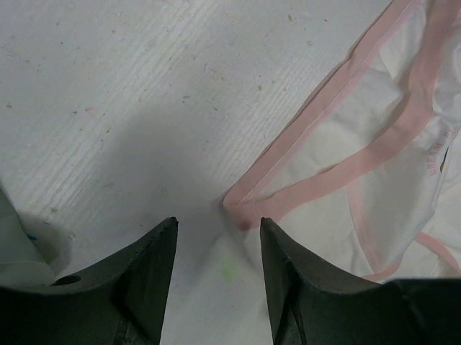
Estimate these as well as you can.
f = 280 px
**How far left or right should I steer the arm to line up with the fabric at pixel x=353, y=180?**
Compared with the fingertips, the fabric at pixel x=353, y=180 sits off to the side by 3.6 in to the right.

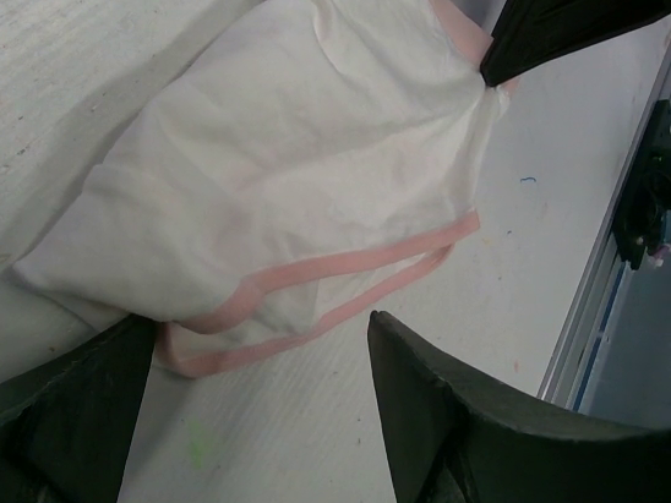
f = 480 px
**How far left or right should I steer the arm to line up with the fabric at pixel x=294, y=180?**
Compared with the fingertips, the fabric at pixel x=294, y=180 sits off to the side by 0.4 in to the right.

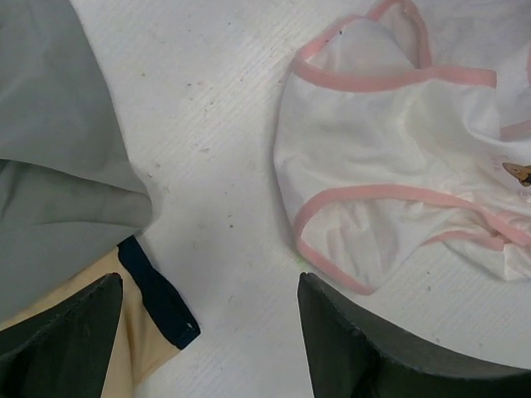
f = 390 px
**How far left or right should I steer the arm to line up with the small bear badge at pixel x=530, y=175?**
Compared with the fingertips, the small bear badge at pixel x=530, y=175 sits off to the side by 7.6 in to the right.

